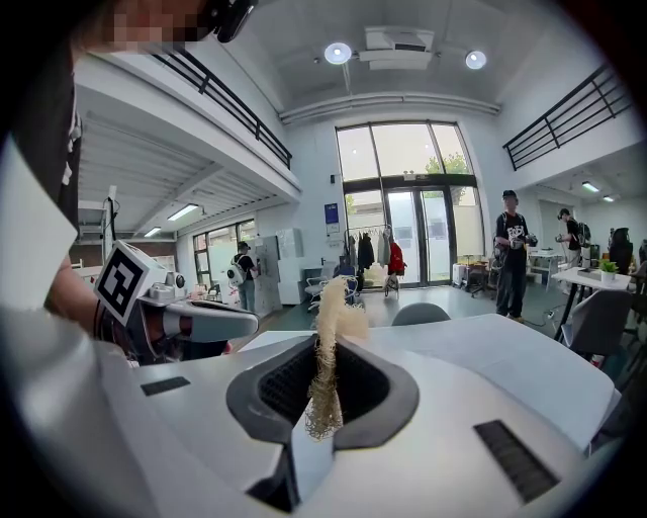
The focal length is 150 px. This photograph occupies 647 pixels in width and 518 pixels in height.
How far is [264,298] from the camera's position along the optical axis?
134.48 inches

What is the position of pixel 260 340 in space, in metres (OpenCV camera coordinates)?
(-0.291, 0.358, 0.591)

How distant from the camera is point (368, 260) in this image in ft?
10.47

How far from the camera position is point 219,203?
3.20 m

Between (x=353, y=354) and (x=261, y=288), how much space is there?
3753 millimetres

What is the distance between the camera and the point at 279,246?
11.071 ft

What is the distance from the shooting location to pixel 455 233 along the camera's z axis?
3009 millimetres

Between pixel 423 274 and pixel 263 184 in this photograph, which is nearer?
pixel 263 184

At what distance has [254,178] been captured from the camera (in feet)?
6.79

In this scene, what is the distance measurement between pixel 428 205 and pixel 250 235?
4.68 m

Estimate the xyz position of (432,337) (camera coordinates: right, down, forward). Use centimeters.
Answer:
(39.3, 29.3, 46.4)

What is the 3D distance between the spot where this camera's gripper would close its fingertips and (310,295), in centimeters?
344.3

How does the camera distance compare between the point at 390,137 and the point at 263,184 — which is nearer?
the point at 263,184

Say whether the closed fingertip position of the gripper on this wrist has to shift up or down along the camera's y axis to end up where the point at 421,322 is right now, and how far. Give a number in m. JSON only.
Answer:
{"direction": "down", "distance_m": 0.232}

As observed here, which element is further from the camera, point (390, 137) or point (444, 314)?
point (390, 137)

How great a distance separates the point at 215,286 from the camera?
12.354 feet

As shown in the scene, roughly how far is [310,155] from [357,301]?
12.092 feet

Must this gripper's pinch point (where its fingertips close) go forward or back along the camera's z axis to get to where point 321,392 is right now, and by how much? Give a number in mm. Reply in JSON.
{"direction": "back", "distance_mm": 20}

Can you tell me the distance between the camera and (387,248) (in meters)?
2.91

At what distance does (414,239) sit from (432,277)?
1.02 m

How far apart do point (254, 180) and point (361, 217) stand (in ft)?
7.99

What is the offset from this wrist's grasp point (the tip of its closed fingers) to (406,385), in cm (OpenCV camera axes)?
(3.9, -0.2, -6.1)

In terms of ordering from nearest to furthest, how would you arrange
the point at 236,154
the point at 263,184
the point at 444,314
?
1. the point at 444,314
2. the point at 236,154
3. the point at 263,184

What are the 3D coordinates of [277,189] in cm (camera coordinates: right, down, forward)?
(-94.0, -132.8, 269.1)

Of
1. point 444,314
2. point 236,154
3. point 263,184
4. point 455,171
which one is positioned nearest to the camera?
point 444,314

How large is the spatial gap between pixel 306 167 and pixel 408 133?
295.4 cm

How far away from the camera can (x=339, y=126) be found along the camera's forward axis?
10.995ft
